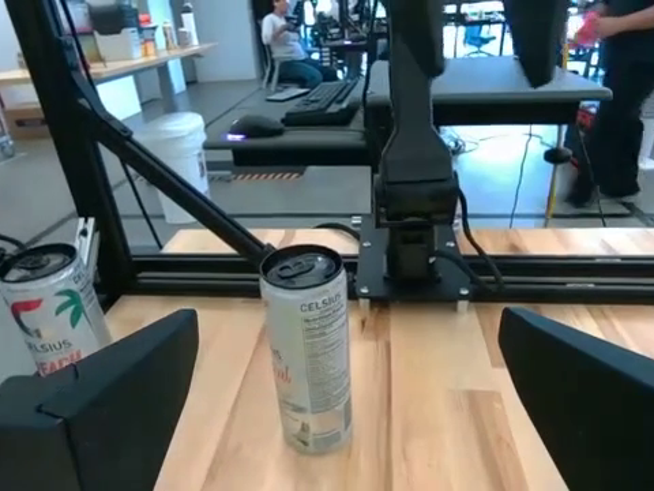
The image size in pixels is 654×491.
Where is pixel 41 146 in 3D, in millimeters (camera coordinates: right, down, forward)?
(-2789, -965, 4212)

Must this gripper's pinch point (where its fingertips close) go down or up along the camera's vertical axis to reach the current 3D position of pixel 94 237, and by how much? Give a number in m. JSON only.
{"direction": "up", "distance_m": 0.028}

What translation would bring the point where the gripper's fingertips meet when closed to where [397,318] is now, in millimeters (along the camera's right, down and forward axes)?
(69, 60, 376)

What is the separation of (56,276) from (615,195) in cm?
307.1

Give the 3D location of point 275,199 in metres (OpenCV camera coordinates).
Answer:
(-0.329, -0.291, 2.830)

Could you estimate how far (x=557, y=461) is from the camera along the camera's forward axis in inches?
3.50

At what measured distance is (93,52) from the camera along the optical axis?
2.179 metres

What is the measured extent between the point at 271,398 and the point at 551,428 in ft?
1.087

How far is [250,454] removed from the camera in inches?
13.52

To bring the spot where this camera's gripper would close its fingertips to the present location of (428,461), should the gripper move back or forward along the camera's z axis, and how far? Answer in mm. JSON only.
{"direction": "forward", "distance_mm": 222}

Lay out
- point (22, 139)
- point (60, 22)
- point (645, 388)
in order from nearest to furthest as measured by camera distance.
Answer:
point (645, 388), point (60, 22), point (22, 139)

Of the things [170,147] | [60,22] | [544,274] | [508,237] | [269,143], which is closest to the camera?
[60,22]

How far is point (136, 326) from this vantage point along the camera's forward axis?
494mm

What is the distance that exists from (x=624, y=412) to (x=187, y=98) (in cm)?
457.4

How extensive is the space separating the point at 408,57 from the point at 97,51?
7.494ft

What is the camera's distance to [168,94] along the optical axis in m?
3.149

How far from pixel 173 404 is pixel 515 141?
4.127 metres

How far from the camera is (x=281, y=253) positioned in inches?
12.08

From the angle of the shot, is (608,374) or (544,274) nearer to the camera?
(608,374)

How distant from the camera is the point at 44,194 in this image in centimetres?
301.7

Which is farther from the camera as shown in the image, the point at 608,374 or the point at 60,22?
the point at 60,22

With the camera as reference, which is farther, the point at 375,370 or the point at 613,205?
the point at 613,205

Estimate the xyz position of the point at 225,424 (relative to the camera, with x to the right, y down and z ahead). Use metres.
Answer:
(-0.086, 0.151, 0.370)

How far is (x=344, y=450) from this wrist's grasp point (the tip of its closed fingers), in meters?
0.272

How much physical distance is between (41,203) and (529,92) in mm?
3070

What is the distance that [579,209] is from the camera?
2641 mm

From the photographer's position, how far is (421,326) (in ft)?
1.538
